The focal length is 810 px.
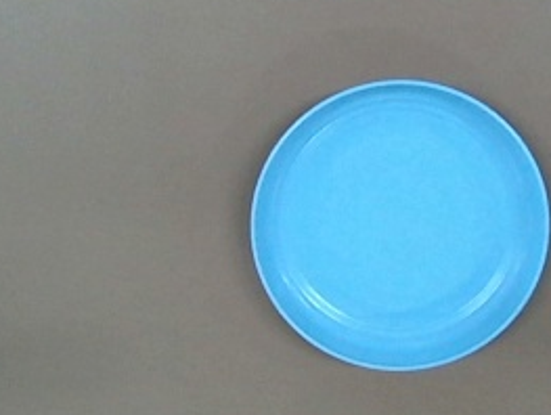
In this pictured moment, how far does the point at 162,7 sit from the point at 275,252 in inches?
7.13

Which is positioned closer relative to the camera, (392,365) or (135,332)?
(392,365)

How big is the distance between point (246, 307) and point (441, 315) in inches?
5.41

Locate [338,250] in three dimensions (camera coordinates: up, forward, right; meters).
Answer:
(-0.029, 0.560, 0.044)

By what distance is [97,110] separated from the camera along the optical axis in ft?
1.86

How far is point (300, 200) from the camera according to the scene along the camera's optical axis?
1.820 feet

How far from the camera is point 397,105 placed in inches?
21.03

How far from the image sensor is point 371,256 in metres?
0.56

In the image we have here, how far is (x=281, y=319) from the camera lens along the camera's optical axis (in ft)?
1.91

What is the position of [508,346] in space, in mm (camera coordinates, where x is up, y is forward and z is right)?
(-99, 568, 166)

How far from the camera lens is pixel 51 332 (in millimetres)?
604

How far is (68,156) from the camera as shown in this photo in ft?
1.89

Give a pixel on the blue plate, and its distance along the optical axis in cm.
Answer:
(401,221), 55.1 cm

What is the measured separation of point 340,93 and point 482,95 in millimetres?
97

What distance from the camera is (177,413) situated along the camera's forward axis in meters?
0.61

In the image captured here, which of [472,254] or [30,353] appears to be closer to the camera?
[472,254]

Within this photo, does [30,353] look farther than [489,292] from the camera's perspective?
Yes

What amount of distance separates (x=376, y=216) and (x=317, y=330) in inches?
3.48
